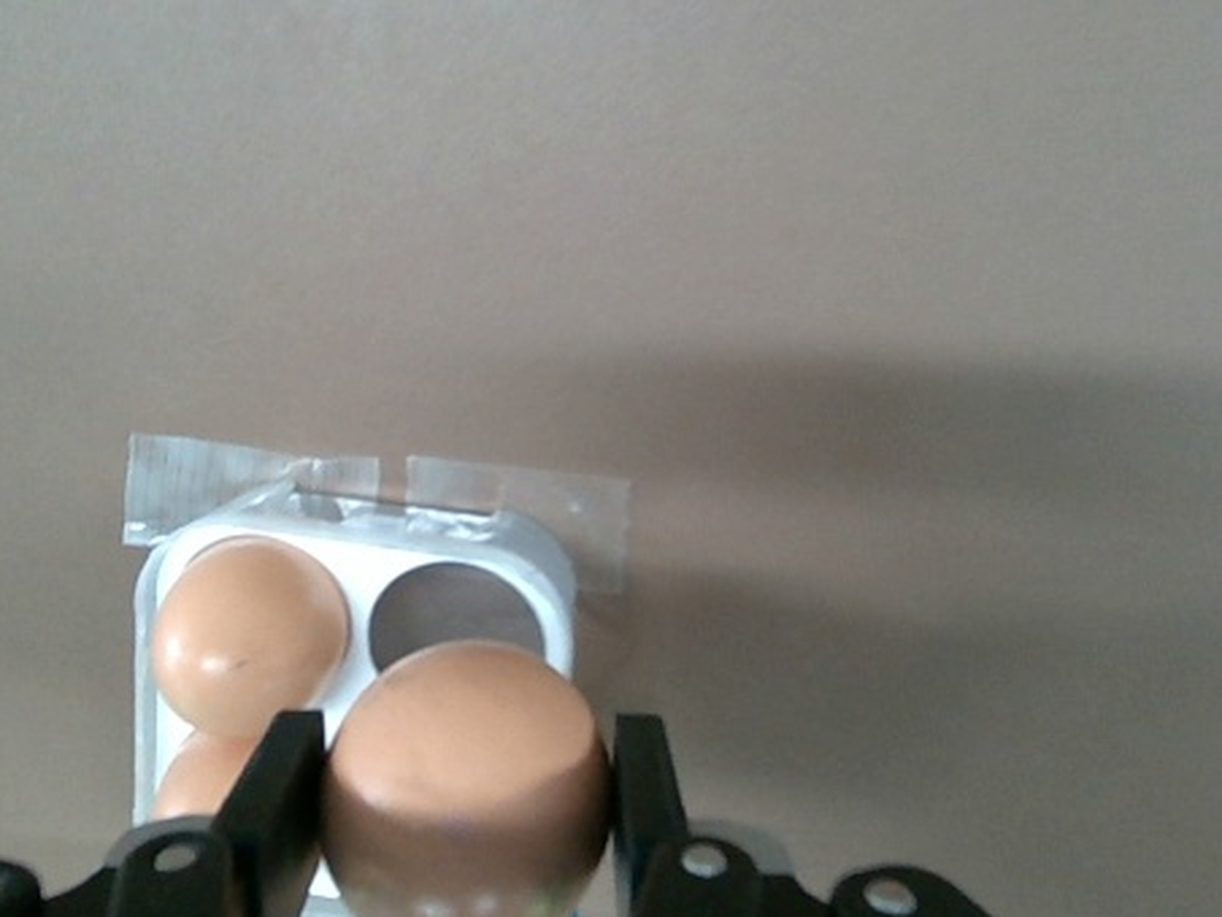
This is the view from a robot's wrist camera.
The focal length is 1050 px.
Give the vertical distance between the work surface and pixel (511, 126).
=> 0 millimeters
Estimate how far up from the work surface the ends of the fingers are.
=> 105 millimeters
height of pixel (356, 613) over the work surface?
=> 32 millimeters
